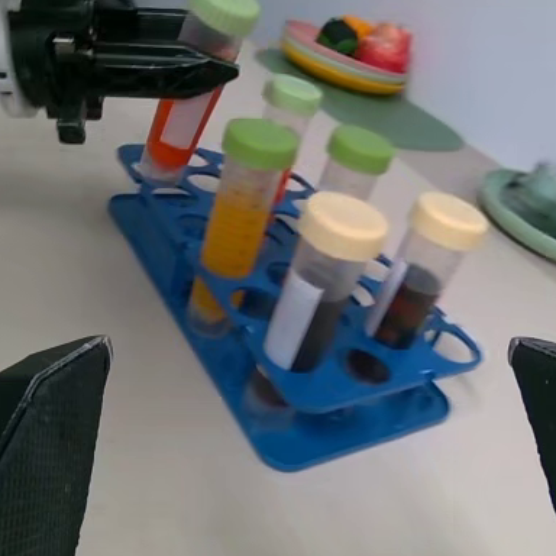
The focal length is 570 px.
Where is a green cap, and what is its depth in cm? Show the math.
Position in the image: (356, 146)
Opposite edges: (332, 135), (388, 164)
Apparent span = √((388 − 332)² + (164 − 135)²) = 63 px
Real span ≈ 3.4 cm
Depth = focal length × real span / apparent span = 570 × 3.4 / 63 = 30.8 cm
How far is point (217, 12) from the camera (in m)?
0.275
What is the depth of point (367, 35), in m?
0.849
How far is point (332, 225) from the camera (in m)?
0.226
